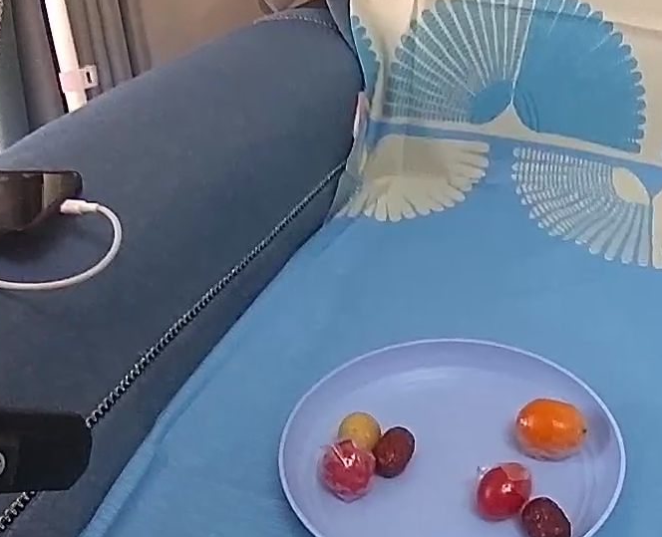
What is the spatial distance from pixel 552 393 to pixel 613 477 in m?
0.084

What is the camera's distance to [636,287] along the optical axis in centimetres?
57.3

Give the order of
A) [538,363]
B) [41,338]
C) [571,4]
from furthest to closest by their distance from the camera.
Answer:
[571,4] > [538,363] > [41,338]

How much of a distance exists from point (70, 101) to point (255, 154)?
447 millimetres

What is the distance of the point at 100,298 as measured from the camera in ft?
1.451

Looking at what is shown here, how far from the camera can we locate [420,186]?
2.464 feet

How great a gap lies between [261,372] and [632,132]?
0.443 metres

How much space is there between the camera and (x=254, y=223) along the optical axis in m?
0.606

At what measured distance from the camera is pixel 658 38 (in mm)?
657

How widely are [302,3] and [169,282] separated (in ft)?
1.625

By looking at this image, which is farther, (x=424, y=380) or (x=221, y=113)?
(x=221, y=113)

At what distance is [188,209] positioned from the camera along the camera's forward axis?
529 mm

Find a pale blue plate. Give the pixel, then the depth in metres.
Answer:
(365,529), 0.389 metres

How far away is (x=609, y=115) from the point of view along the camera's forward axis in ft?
2.297

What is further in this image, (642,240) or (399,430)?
(642,240)

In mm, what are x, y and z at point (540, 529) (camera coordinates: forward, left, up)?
(359, -108, -135)

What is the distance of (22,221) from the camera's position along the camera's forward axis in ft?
1.314

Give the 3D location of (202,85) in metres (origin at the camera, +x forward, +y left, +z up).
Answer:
(0.633, 0.114, 0.161)
